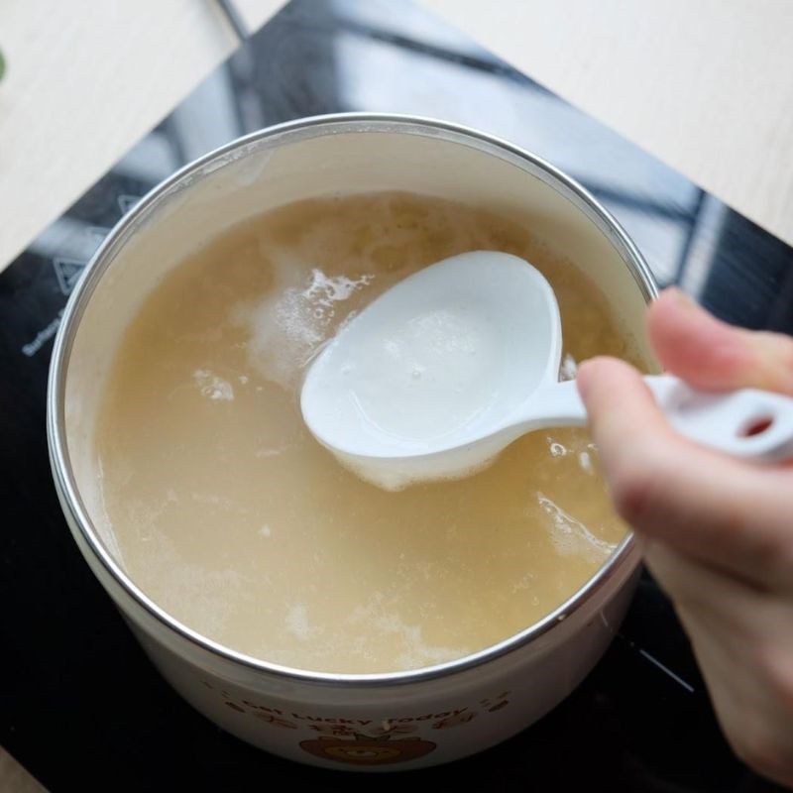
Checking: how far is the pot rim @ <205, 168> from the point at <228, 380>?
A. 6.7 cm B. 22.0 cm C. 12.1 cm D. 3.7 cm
A. 6.7 cm
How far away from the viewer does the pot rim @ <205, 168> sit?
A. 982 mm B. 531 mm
B. 531 mm
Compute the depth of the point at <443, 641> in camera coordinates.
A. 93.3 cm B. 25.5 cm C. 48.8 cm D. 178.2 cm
C. 48.8 cm
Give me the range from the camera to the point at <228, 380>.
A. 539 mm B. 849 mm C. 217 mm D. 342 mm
A. 539 mm
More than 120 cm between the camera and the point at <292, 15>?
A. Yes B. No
B. No
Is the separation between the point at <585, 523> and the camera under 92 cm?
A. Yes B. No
A. Yes
